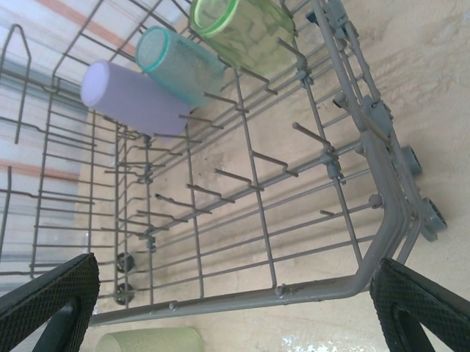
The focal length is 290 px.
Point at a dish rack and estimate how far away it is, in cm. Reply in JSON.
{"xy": [198, 194], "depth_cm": 44.3}
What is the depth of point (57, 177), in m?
0.822
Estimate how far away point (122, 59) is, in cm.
76.0
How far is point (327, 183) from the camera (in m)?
0.287
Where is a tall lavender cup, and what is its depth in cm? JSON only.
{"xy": [118, 92], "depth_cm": 34.8}
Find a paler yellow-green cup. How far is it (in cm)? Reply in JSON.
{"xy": [242, 29], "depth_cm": 28.2}
